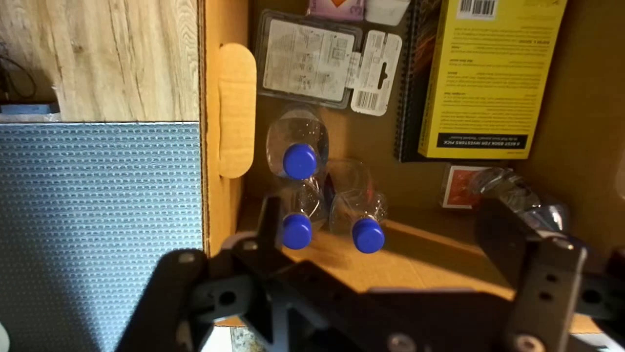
What's the depth to the yellow book seen at x=488, y=83? No need to be exact. Answer in a sentence. As far as I can tell, the yellow book seen at x=488, y=83 is 444 mm from the camera.
Check if the spiral notebook seen at x=409, y=97 is closer to camera than point x=109, y=232. yes
So how far away from us is the flat retail pack seen at x=310, y=59 in this picture? No need to be exact. Answer in a sentence. The flat retail pack seen at x=310, y=59 appears at a camera distance of 437 mm.
From the camera's point of view, how much farther is point x=122, y=205 than point x=472, y=247? No need to be exact. Answer in a sentence. Relative to the camera, point x=122, y=205 is deeper than point x=472, y=247 by 969 mm.
